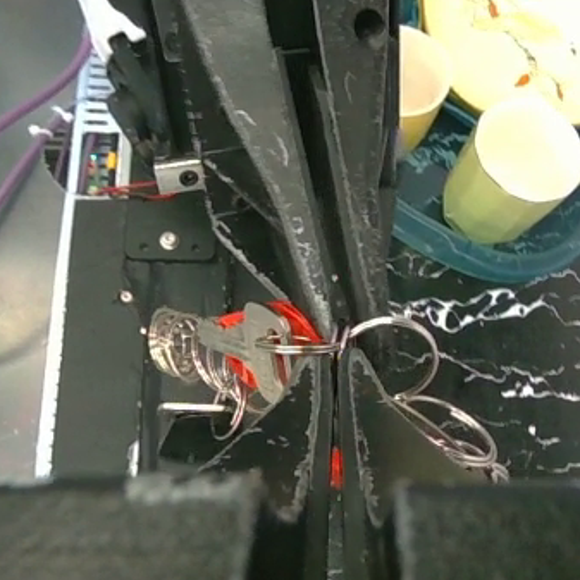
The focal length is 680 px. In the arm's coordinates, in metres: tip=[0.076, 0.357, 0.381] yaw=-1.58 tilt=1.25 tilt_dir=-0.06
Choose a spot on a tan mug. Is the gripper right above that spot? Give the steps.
Tan mug: pixel (525, 159)
Going straight down, the gripper lands at: (334, 358)
Gap right in the image ≈ 0.168 m
Gap up in the image ≈ 0.209 m
Image right, in the arm's axes = (cos(yaw), sin(yaw)) = (cos(-1.58), sin(-1.58)) = (-0.009, -1.000)
Image up, in the arm's axes = (-sin(yaw), cos(yaw)) = (1.000, -0.009)
Move = gap right * image right + gap up * image up = 0.168 * (-0.009, -1.000) + 0.209 * (1.000, -0.009) = (0.207, -0.170) m
Goal = tip + move = (0.076, 0.357) + (0.207, -0.170) = (0.283, 0.187) m
Distance to move = sqrt(0.207^2 + (-0.170)^2) = 0.268 m
Lined up (within 0.02 m)? 0.268 >= 0.02, so no
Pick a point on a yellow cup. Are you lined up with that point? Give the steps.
Yellow cup: pixel (425, 61)
Going straight down, the gripper lands at: (334, 358)
Gap right in the image ≈ 0.101 m
Gap up in the image ≈ 0.291 m
Image right, in the arm's axes = (cos(yaw), sin(yaw)) = (cos(-1.58), sin(-1.58)) = (-0.009, -1.000)
Image up, in the arm's axes = (-sin(yaw), cos(yaw)) = (1.000, -0.009)
Move = gap right * image right + gap up * image up = 0.101 * (-0.009, -1.000) + 0.291 * (1.000, -0.009) = (0.290, -0.104) m
Goal = tip + move = (0.076, 0.357) + (0.290, -0.104) = (0.366, 0.253) m
Distance to move = sqrt(0.290^2 + (-0.104)^2) = 0.308 m
Lined up (within 0.02 m)? 0.308 >= 0.02, so no
